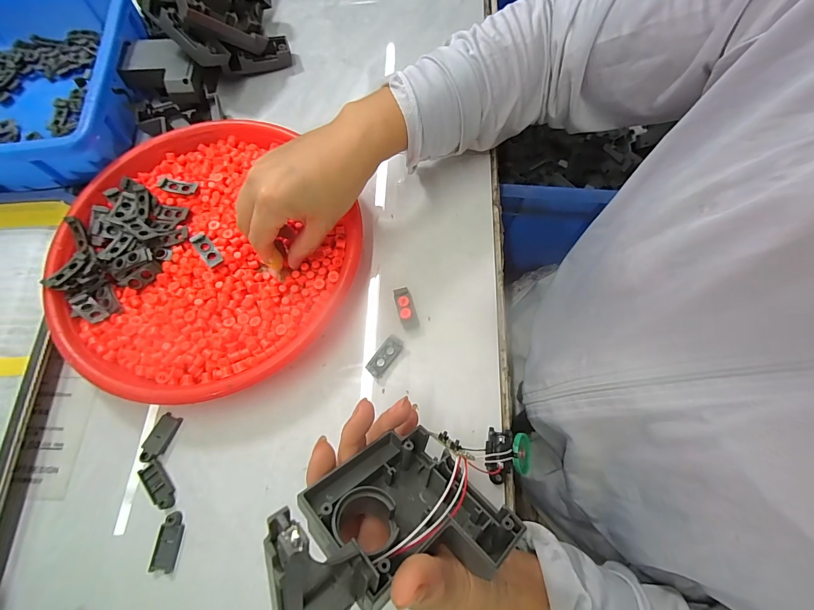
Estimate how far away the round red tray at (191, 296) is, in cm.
30.9
